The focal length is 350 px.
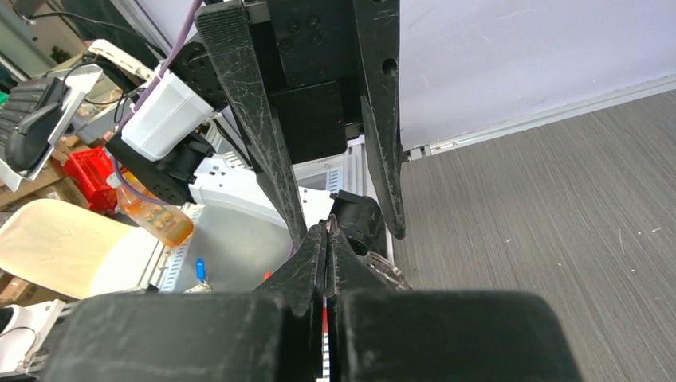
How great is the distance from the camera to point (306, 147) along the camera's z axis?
210 mm

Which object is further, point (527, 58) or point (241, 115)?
point (527, 58)

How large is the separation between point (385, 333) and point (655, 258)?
21.04 inches

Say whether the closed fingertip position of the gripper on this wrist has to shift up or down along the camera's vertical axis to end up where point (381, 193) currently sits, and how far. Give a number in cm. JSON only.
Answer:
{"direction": "up", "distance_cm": 1.9}

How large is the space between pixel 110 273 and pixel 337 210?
4.627 ft

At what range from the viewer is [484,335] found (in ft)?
0.106

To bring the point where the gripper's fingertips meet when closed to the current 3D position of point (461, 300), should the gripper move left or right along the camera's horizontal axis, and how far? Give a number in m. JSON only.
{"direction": "right", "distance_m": 0.016}

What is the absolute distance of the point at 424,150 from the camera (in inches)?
27.57

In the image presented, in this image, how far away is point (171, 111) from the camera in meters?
0.360

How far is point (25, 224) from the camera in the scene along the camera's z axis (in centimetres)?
136.4

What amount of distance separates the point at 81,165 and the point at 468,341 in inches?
119.75

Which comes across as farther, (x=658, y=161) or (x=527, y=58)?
(x=527, y=58)

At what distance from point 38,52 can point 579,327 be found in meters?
4.729

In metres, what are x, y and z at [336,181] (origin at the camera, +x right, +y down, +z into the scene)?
(0.004, -0.028, 0.718)

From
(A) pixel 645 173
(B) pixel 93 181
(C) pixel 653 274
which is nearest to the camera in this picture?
(C) pixel 653 274

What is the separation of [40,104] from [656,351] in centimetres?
82.7

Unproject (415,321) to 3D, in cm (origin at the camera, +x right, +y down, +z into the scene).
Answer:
(0.8, 1.2, 3.3)

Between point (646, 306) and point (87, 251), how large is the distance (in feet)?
6.004

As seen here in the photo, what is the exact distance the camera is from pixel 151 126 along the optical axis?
390 millimetres

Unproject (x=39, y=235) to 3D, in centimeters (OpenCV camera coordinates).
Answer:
(-120.0, 16.6, 138.9)

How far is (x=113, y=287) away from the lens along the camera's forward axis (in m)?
1.373

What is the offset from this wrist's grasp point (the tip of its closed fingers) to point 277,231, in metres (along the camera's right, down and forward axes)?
(-0.111, 0.054, 0.543)

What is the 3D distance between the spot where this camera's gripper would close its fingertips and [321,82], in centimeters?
8.6

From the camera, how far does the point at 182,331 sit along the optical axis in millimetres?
32

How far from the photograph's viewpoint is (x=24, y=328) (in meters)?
0.712

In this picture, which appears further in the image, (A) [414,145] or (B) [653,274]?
(A) [414,145]

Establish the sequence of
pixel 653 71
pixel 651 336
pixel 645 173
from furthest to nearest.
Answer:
1. pixel 653 71
2. pixel 645 173
3. pixel 651 336
